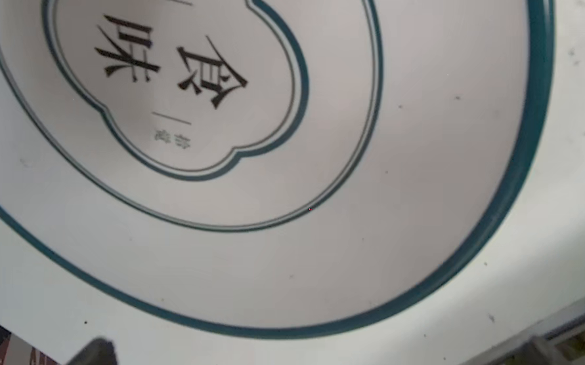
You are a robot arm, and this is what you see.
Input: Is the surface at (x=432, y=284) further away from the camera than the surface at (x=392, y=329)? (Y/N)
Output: N
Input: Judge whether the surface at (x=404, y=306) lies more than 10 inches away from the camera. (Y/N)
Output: N
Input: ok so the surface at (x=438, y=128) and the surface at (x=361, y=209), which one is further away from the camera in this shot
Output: the surface at (x=361, y=209)
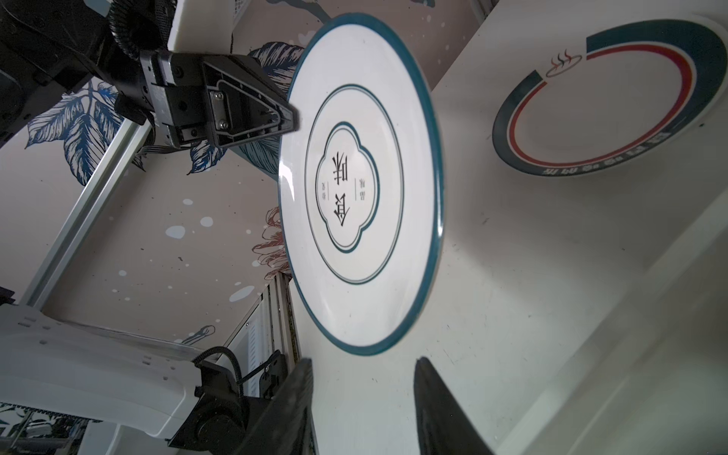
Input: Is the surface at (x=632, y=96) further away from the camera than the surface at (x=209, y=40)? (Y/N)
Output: Y
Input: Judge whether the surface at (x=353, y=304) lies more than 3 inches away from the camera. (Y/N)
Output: Y
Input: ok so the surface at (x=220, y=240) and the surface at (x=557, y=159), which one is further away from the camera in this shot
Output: the surface at (x=220, y=240)
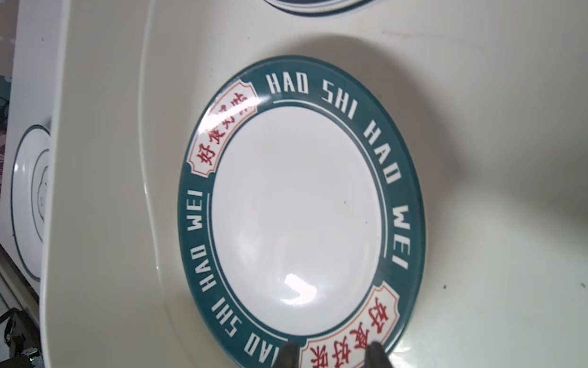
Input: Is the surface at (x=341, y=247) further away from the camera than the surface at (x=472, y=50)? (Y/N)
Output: Y
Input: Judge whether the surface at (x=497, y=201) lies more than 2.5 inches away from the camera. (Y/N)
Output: Y
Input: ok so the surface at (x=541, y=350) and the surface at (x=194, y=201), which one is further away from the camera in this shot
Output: the surface at (x=194, y=201)
